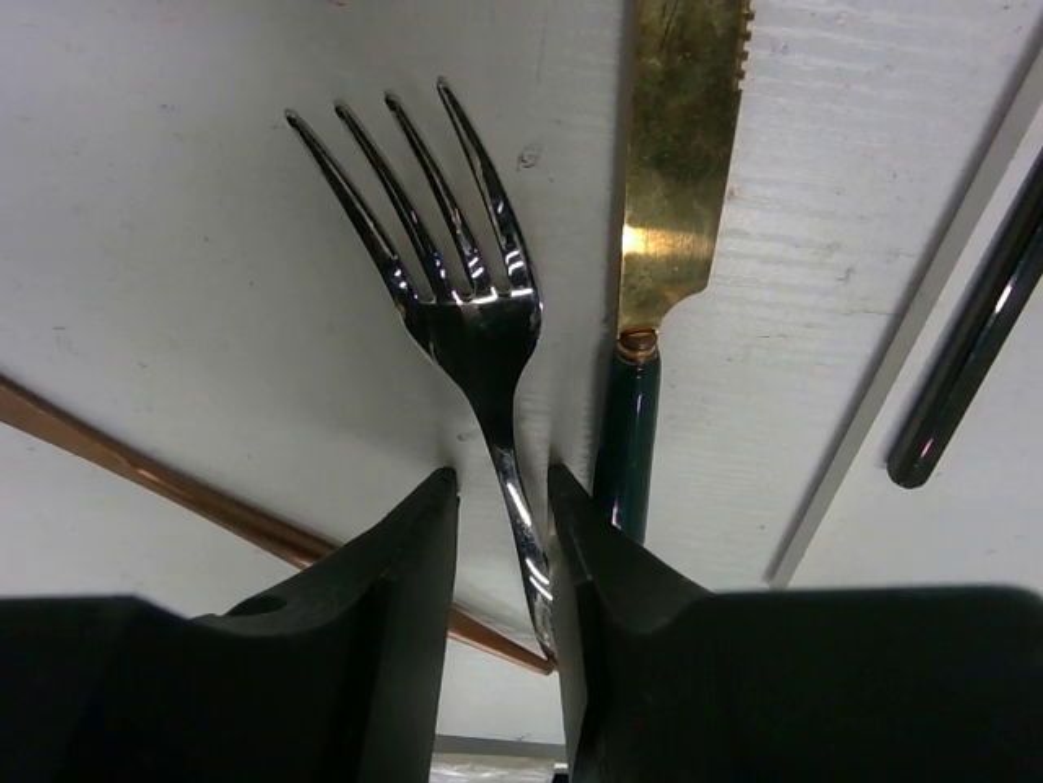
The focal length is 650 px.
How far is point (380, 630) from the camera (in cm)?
7.4
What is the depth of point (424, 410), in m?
0.138
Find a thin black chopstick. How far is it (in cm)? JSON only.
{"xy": [1012, 268], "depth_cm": 10.8}
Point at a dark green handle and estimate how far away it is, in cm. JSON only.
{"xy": [631, 400], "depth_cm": 12.7}
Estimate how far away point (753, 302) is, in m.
0.117
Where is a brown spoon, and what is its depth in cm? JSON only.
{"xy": [30, 415], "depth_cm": 14.0}
